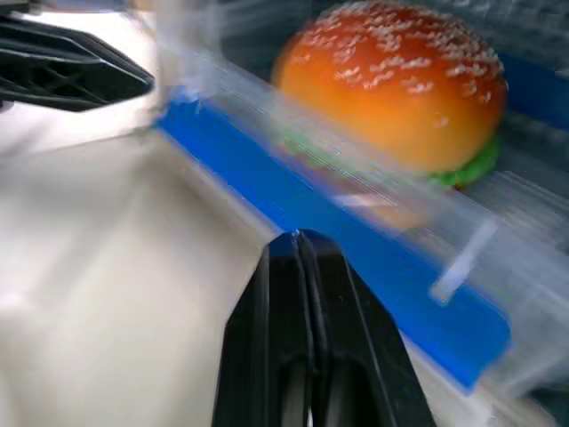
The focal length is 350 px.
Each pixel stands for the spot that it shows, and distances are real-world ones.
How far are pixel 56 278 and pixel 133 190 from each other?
73 mm

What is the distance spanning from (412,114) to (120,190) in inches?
6.94

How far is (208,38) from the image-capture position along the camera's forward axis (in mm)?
200

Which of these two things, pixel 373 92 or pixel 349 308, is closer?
pixel 349 308

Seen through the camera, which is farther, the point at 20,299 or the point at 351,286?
the point at 20,299

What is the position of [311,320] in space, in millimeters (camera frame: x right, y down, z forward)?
(6, 19, 62)

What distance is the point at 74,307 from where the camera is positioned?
0.518ft

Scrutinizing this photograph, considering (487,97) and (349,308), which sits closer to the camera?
(349,308)

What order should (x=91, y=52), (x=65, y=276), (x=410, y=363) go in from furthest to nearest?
(x=65, y=276) > (x=91, y=52) > (x=410, y=363)

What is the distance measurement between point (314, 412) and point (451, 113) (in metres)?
0.120

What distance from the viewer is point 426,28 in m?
0.138

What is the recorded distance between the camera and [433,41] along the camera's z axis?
13.5 cm

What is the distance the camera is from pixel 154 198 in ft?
0.718

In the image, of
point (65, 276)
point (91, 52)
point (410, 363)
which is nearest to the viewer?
point (410, 363)

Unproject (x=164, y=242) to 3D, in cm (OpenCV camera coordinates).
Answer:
(-6.4, 1.7, 19.4)

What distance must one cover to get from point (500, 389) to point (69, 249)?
198 millimetres

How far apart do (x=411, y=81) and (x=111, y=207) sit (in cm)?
17.5

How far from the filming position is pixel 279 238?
0.277ft

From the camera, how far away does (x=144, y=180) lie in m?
0.231

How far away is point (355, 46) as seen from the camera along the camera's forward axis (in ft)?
0.449

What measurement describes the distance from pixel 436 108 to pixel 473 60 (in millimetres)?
29

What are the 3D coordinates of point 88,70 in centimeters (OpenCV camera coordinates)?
(-7.0, -5.2, 12.8)

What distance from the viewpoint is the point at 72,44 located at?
0.411 feet
